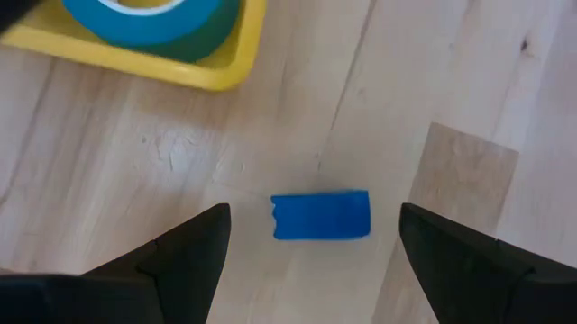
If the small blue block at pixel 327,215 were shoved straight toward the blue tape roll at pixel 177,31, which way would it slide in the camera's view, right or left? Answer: left
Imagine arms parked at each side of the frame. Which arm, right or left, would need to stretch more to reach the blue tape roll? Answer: right
